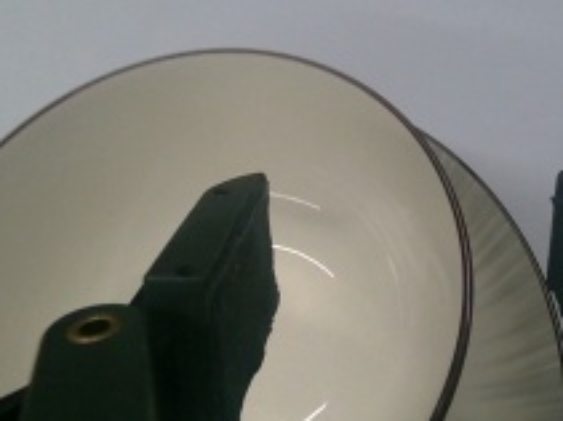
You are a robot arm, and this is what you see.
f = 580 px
> Please verify whether the lens is less than 0.3 meters from the surface at [548, 35].
Yes.
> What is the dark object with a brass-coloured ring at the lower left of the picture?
A gripper finger
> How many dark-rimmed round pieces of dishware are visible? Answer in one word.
Two
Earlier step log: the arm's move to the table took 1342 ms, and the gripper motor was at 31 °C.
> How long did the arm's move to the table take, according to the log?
1342 ms
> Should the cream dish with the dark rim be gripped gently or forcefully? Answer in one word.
Gently
> Give me the range from the camera to the surface at [201, 390].
0.074 meters or so.
> i need the depth for the surface at [97, 209]
0.156 meters or so.
